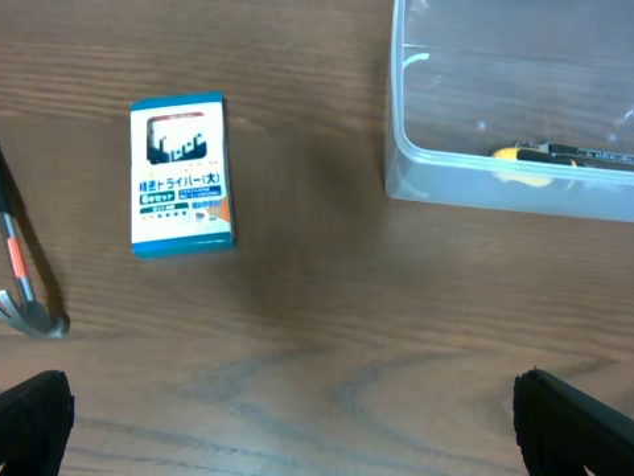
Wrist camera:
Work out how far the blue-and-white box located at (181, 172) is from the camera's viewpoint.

That's 13.4 in.

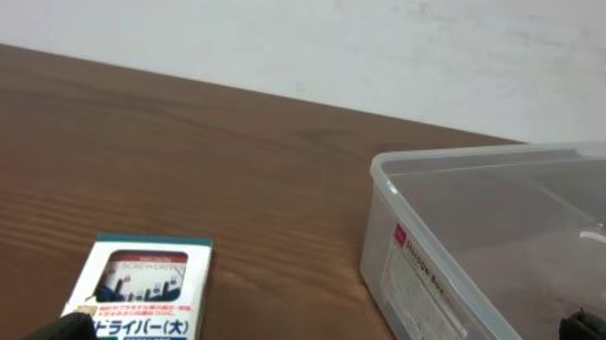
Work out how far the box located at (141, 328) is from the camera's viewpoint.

That's 10.1 in.

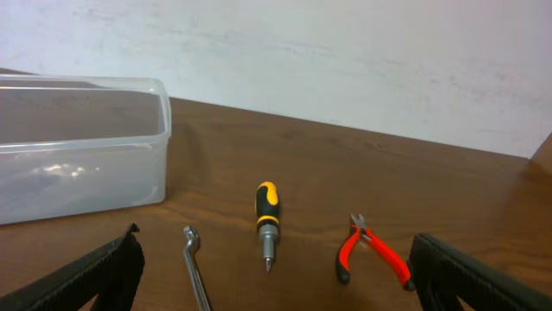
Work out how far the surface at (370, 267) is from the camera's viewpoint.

That's 11.9 in.

